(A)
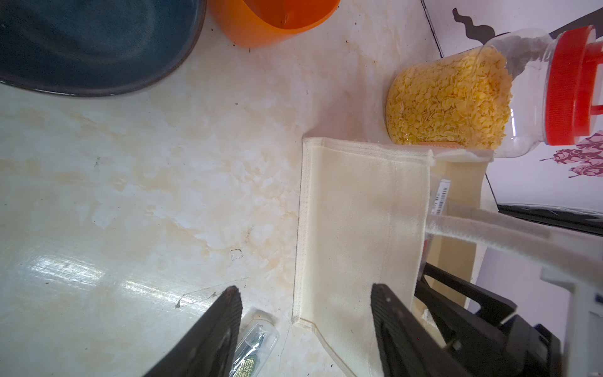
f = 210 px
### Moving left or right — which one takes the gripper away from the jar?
left

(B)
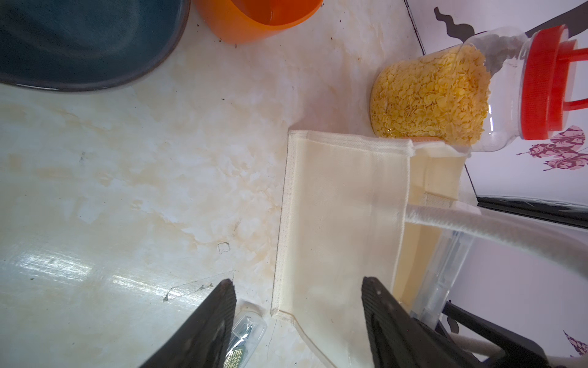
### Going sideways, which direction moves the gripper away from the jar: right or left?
left

